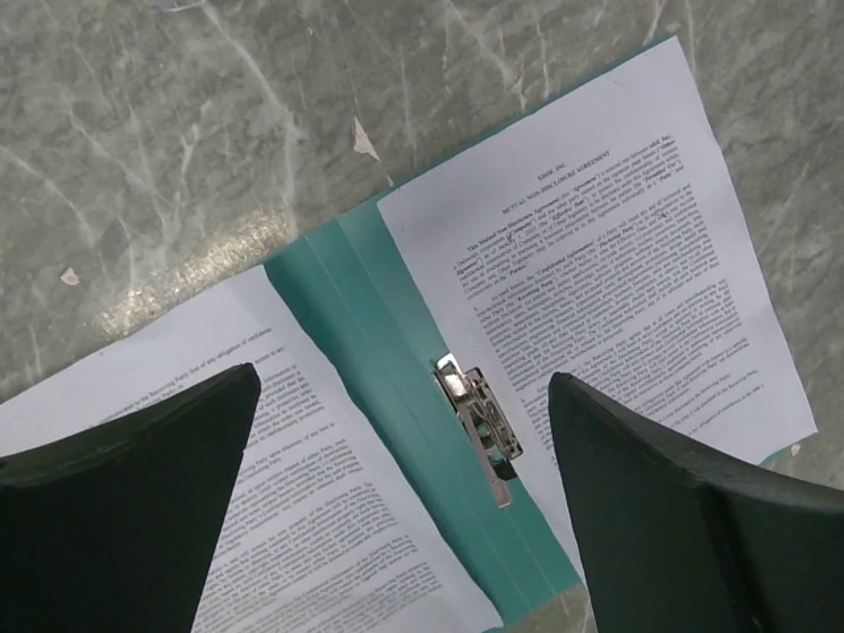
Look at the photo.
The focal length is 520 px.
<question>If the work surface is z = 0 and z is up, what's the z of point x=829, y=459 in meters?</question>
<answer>0.000 metres</answer>
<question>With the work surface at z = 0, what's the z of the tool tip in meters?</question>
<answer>0.162 metres</answer>
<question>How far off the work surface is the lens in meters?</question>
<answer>0.305 metres</answer>
